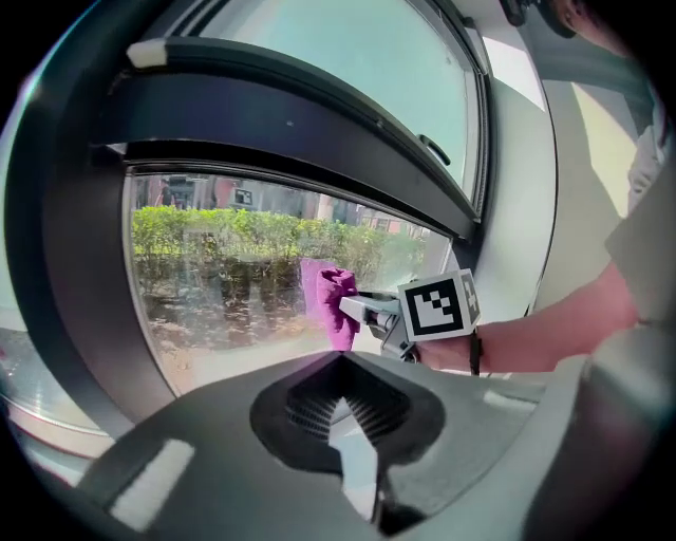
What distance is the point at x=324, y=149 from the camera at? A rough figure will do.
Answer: 14 cm.
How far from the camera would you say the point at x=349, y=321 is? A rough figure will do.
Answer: 27 cm.
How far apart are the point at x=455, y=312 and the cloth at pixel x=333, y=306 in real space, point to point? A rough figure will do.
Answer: 18 cm.
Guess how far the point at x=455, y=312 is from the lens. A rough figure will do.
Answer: 14 cm.
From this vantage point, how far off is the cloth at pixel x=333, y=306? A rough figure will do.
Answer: 27 cm.
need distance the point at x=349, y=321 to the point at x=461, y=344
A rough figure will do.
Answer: 17 cm.
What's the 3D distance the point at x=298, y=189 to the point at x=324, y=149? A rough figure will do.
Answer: 10 cm.
